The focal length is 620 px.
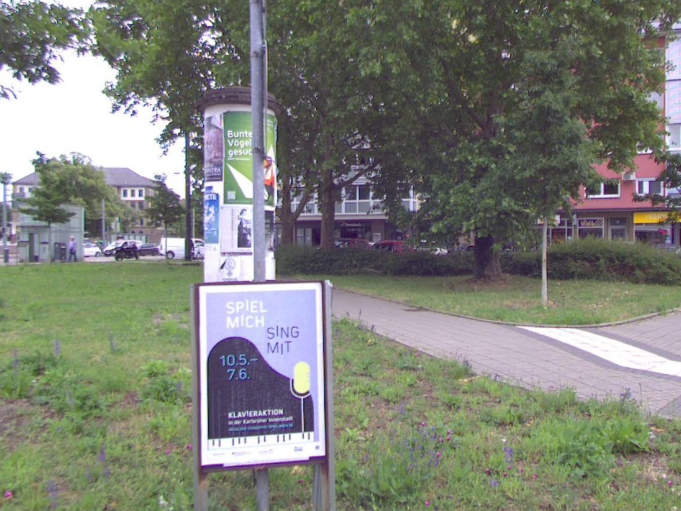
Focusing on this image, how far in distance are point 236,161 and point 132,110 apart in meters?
18.0

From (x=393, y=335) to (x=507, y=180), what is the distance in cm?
604

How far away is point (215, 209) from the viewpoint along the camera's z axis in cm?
1149

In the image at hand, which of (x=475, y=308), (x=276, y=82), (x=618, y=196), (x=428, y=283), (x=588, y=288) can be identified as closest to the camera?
(x=276, y=82)

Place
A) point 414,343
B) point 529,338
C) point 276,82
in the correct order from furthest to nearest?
point 529,338, point 414,343, point 276,82

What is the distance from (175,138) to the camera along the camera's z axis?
27.2 m

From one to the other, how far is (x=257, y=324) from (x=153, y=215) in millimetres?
33044

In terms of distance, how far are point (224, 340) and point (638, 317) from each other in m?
7.72

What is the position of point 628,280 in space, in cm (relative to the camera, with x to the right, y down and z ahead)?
(1011, 82, 2125)

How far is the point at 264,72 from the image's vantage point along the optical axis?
10.6 ft

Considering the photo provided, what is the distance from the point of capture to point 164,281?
23.1 meters

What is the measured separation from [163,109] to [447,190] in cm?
1489

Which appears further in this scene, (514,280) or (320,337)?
(514,280)

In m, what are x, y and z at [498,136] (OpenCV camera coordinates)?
(4.49, -3.25, 17.29)

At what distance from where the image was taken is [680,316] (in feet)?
39.4

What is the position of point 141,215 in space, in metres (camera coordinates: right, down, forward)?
(-12.88, -2.53, 40.52)

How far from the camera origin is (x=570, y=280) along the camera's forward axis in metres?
21.5

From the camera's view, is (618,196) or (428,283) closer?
(428,283)

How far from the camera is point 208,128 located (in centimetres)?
1156

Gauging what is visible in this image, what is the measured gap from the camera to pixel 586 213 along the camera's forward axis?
141 feet

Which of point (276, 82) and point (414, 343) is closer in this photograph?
point (276, 82)

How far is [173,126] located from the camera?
29120 millimetres

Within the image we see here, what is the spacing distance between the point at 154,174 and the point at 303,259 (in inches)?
705
